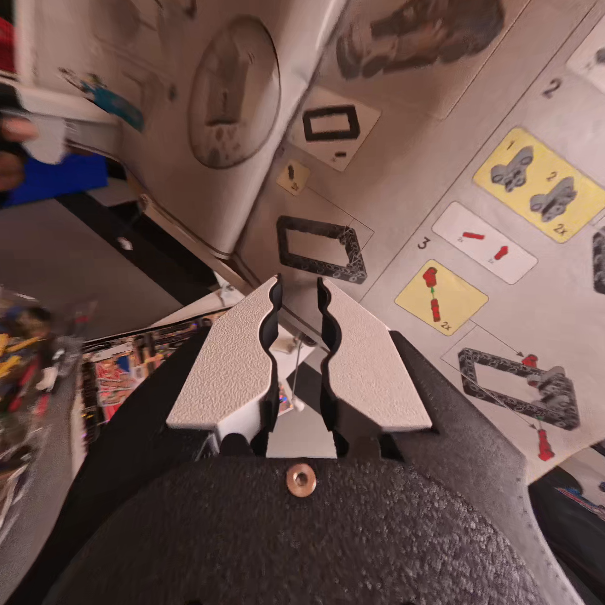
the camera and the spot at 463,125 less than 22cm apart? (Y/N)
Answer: Y
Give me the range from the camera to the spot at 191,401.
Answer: 6.8cm
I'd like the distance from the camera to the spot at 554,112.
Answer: 11.3cm
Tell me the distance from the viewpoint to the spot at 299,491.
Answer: 4.9cm
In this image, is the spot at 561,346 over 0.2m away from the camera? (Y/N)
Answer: N
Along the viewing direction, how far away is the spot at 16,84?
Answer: 19.9cm
